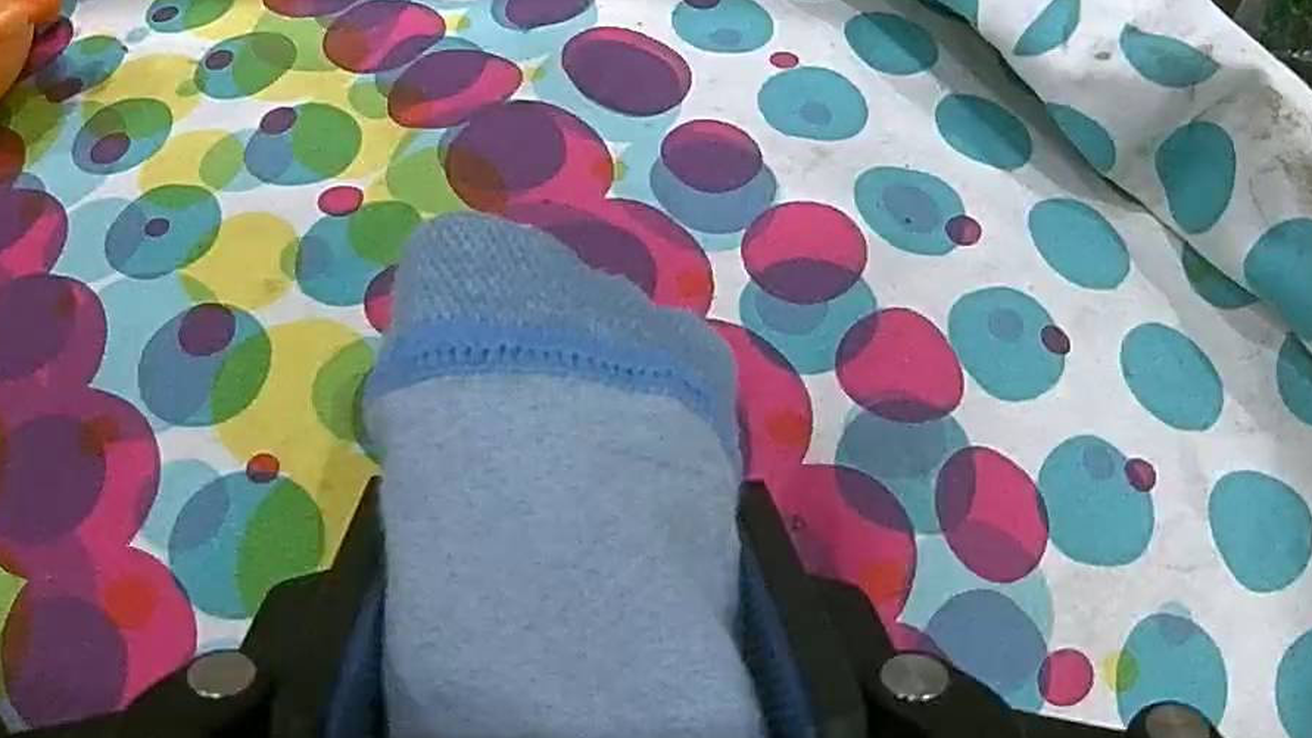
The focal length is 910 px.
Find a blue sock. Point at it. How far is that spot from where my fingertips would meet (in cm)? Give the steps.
Where the fingertips would meet: pixel (568, 510), depth: about 12.9 cm
Blue sock: pixel (572, 697), depth: about 7.9 cm
Forward = object depth - fingertip depth = 7.9 - 12.9 = -5.0 cm
Right of the fingertips: about 0.0 cm
Down from the fingertips: about 0.5 cm
Distance = sqrt(forward^2 + right^2 + down^2) = sqrt((-5.0)^2 + 0.0^2 + 0.5^2) = 5.0 cm
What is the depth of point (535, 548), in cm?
8.6
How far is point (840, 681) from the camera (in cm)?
7.4
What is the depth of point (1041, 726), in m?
0.069
